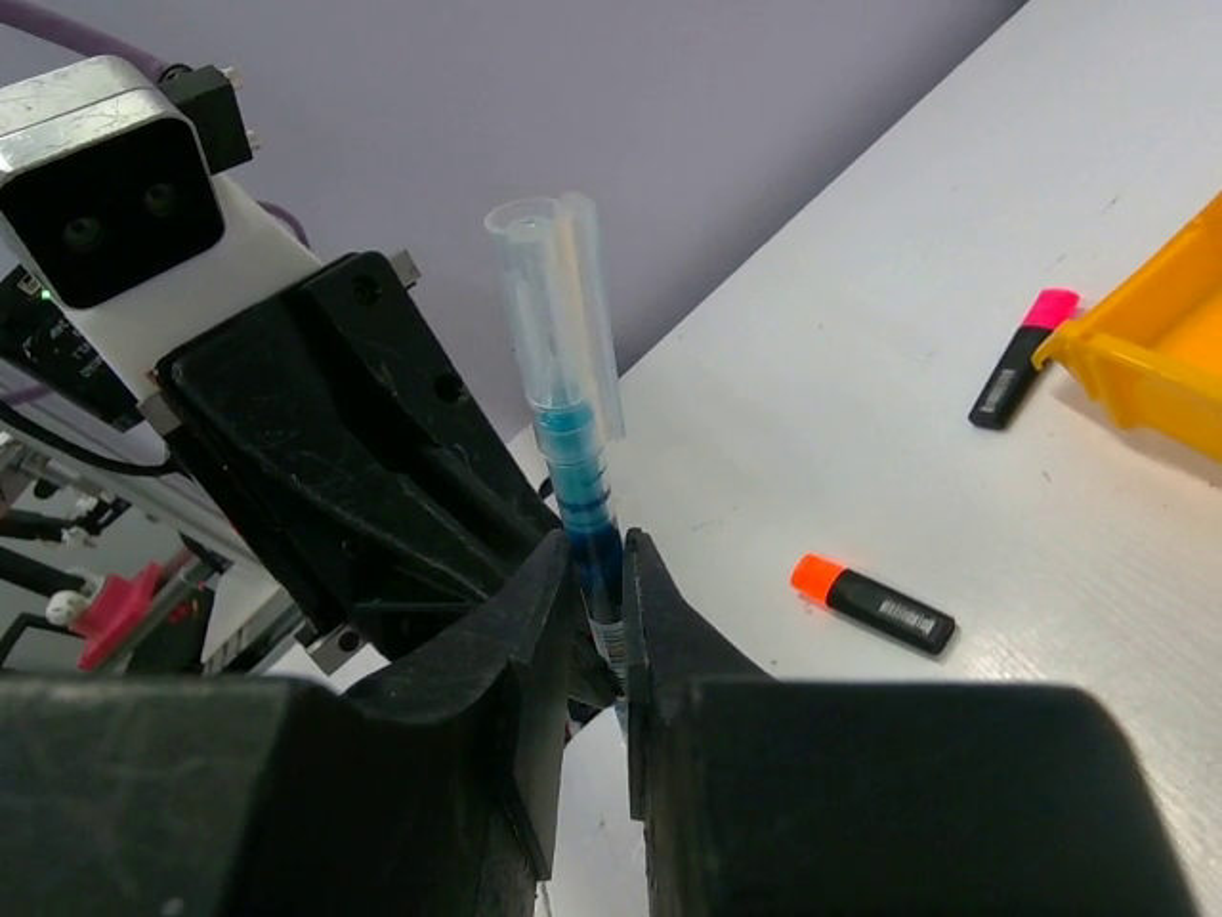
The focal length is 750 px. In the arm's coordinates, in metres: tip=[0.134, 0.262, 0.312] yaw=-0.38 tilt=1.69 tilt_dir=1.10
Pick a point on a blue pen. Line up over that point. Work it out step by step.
Blue pen: at (545, 237)
Spot straight below the gripper: below the image
Error right in the image ≈ 0.036 m
Error up in the image ≈ -0.002 m
Image right, in the arm's axes = (cos(yaw), sin(yaw)) = (cos(-0.38), sin(-0.38)) = (0.929, -0.371)
Image up, in the arm's axes = (-sin(yaw), cos(yaw)) = (0.371, 0.929)
Move = error right * image right + error up * image up = 0.036 * (0.929, -0.371) + (-0.002) * (0.371, 0.929) = (0.033, -0.015) m
New position = tip + move = (0.134, 0.262) + (0.033, -0.015) = (0.167, 0.247) m
Length of the move = sqrt(0.033^2 + (-0.015)^2) = 0.036 m
Lined up to begin with (within 0.02 m)? 0.036 >= 0.02, so no
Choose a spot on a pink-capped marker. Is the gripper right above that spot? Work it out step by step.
Pink-capped marker: at (1012, 381)
Spot straight below the gripper: below the image
Error right in the image ≈ 0.097 m
Error up in the image ≈ 0.282 m
Image right, in the arm's axes = (cos(yaw), sin(yaw)) = (cos(-0.38), sin(-0.38)) = (0.929, -0.371)
Image up, in the arm's axes = (-sin(yaw), cos(yaw)) = (0.371, 0.929)
Move = error right * image right + error up * image up = 0.097 * (0.929, -0.371) + 0.282 * (0.371, 0.929) = (0.195, 0.226) m
New position = tip + move = (0.134, 0.262) + (0.195, 0.226) = (0.329, 0.488) m
Length of the move = sqrt(0.195^2 + 0.226^2) = 0.298 m
Lined up (within 0.02 m)? 0.298 >= 0.02, so no
